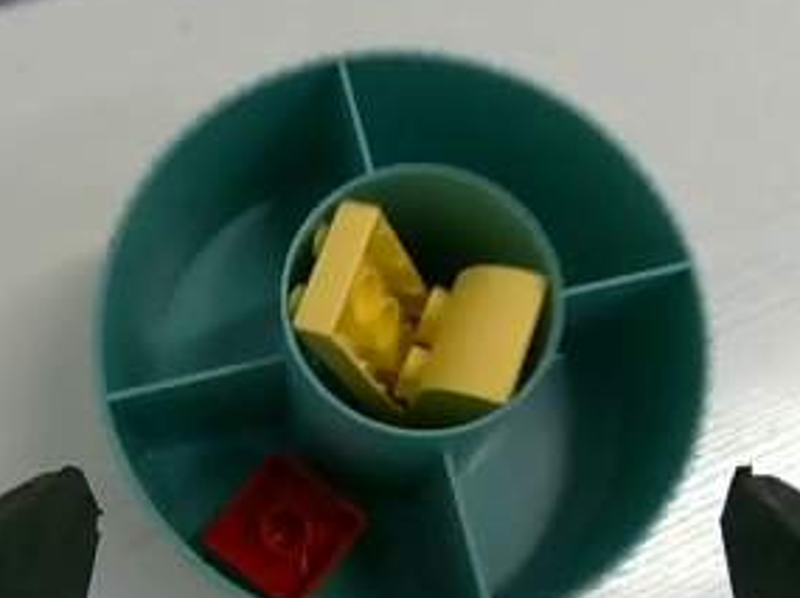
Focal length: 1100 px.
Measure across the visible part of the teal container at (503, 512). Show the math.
True span ≈ 14.9 cm
Edge pixels: (99, 346), (705, 346)
Span in the image = 705 - 99 = 606 px
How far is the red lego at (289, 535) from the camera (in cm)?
29.3
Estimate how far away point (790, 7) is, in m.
0.414
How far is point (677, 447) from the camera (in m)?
0.272
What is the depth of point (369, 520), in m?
0.315
